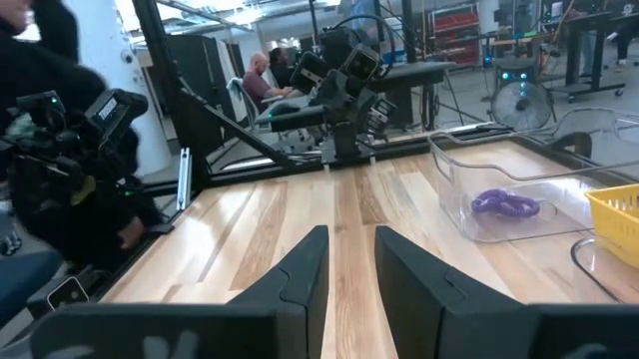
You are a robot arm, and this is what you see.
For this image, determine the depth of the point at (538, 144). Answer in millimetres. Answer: 619 millimetres
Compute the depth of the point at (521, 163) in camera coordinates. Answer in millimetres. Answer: 594 millimetres
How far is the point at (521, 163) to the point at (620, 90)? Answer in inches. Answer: 186.9 inches
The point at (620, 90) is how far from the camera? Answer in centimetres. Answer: 388.9 centimetres
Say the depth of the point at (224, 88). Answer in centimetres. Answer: 407.4 centimetres
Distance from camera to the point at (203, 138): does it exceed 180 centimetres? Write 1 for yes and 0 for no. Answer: 0
